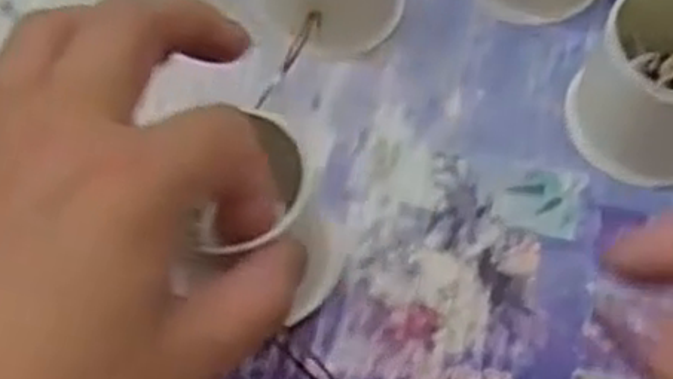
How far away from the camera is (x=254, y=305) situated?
275 mm

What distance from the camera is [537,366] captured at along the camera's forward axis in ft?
1.098

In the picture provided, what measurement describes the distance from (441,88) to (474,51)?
0.022 meters

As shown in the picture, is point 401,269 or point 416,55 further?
point 416,55

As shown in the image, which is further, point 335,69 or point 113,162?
point 335,69

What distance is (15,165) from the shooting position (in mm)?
246

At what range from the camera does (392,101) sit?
384mm

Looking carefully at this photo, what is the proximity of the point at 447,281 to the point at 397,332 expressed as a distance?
2.5 cm

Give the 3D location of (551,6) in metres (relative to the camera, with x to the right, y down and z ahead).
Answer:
(0.082, -0.070, 0.398)

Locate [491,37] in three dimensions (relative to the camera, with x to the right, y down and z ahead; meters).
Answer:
(0.059, -0.058, 0.401)

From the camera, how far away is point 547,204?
1.194 ft

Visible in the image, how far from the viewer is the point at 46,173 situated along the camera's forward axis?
0.242 meters

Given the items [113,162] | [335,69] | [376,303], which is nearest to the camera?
[113,162]

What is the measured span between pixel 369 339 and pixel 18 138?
137mm

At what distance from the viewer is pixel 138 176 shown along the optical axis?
0.812 ft

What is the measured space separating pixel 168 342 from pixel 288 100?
0.490 feet

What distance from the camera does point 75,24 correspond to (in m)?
0.270

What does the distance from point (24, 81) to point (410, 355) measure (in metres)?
0.150

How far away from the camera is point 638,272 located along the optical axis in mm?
235

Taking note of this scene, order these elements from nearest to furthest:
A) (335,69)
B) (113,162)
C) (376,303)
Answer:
(113,162) → (376,303) → (335,69)

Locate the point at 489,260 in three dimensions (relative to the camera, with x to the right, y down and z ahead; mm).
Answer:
(52, 24, 353)

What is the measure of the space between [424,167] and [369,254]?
4.1cm

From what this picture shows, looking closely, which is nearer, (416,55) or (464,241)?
(464,241)
